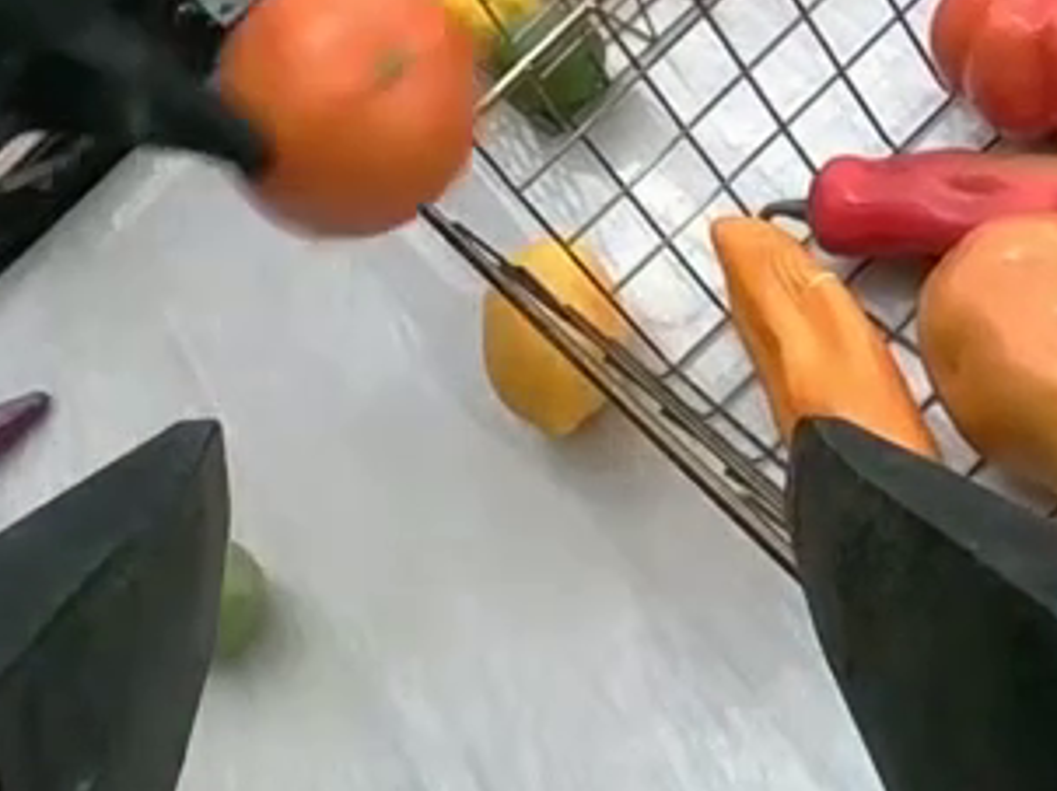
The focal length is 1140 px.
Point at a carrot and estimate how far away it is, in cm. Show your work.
Position in the image: (810, 337)
Edge pixels: (753, 370), (868, 318)
Size in the image = sqrt((868 - 753)^2 + (370 - 318)^2) = 126 px
True size ≈ 3.8 cm
Depth = focal length * true size / size in the image = 1140 * 3.8 / 126 = 34.4 cm
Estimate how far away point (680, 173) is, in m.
0.466
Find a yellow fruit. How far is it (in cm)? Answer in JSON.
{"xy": [547, 330], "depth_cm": 29.2}
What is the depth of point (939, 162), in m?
0.363
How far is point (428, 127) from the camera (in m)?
0.286
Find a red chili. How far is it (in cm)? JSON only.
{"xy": [985, 197], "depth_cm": 34.6}
